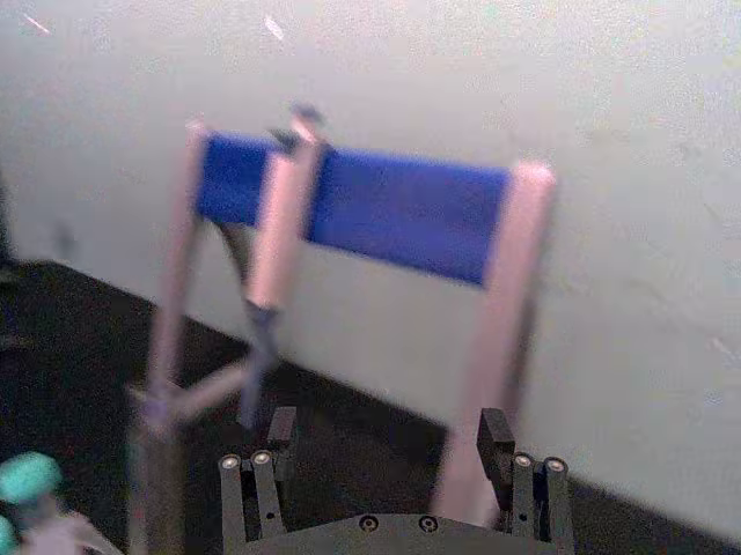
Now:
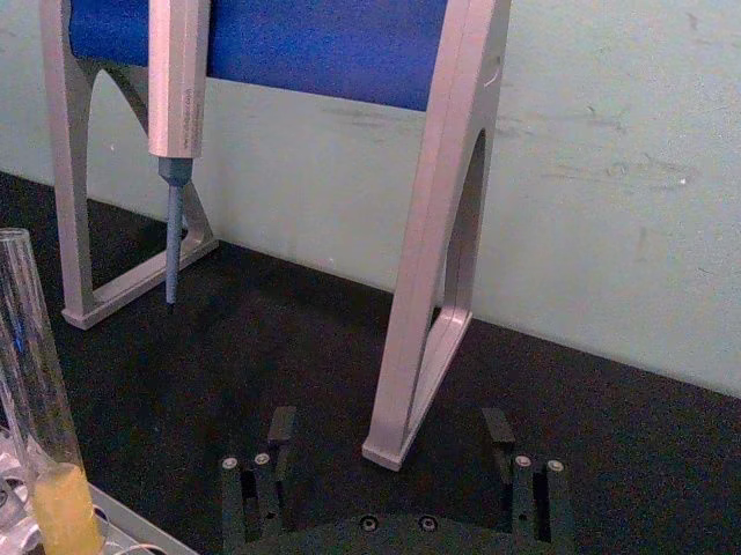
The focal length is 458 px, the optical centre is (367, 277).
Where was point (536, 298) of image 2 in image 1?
[585, 440]
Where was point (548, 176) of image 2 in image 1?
[591, 327]
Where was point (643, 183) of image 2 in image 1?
[682, 341]
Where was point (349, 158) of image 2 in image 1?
[408, 297]
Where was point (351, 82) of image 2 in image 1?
[420, 258]
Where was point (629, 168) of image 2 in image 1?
[667, 326]
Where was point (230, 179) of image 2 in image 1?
[301, 306]
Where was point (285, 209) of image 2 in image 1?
[347, 336]
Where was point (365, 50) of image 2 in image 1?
[433, 235]
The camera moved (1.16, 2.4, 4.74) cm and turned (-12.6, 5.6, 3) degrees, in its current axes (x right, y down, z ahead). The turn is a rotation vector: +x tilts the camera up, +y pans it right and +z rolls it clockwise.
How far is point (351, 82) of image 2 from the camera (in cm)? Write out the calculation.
In image 1: (420, 258)
Lens distortion: small
With the camera's turn undone = (420, 258) rotated by (12.6, -5.6, -3) degrees = (372, 153)
Shift in y = 153 − 82 = 71 px
Pixels from centre = 153 − 277 = -124 px
Depth = (focal length × move down − pixels from centre × move ahead) ÷ shift = (458 × 2.4 − (-124) × 4.74) ÷ 71 = (1099.2 − (-587.76)) ÷ 71 = 1686.96 ÷ 71 = 23.8 cm
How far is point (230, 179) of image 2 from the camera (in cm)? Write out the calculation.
In image 1: (301, 306)
Lens distortion: small
With the camera's turn undone = (301, 306) rotated by (12.6, -5.6, -3) degrees = (252, 209)
Shift in y = 209 − 179 = 30 px
Pixels from centre = 209 − 277 = -68 px
Depth = (focal length × move down − pixels from centre × move ahead) ÷ shift = (458 × 2.4 − (-68) × 4.74) ÷ 30 = (1099.2 − (-322.32)) ÷ 30 = 1421.52 ÷ 30 = 47.4 cm
